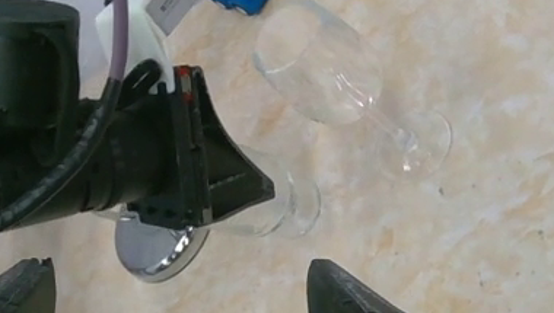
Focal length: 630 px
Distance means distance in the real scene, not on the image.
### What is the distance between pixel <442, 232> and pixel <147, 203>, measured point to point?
about 9.3 inches

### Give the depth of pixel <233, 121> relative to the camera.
about 28.1 inches

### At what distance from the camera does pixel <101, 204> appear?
about 13.8 inches

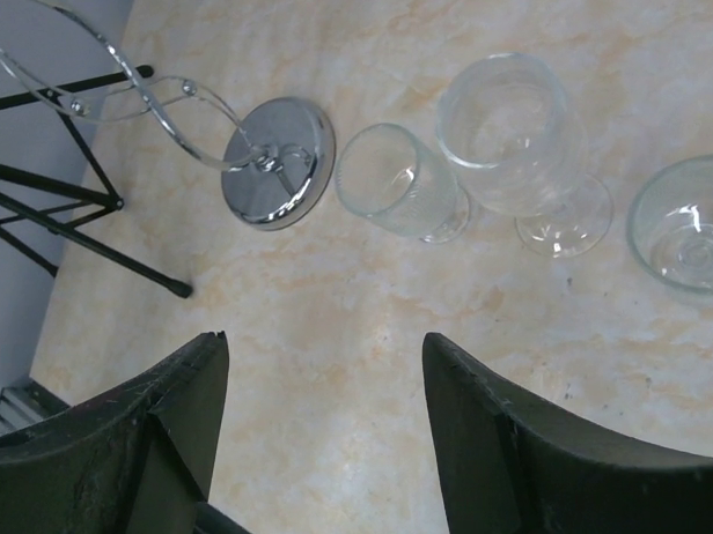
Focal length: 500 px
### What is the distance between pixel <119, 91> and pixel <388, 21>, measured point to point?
about 18.0 inches

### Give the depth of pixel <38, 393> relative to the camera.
about 29.3 inches

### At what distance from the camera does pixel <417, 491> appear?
about 15.9 inches

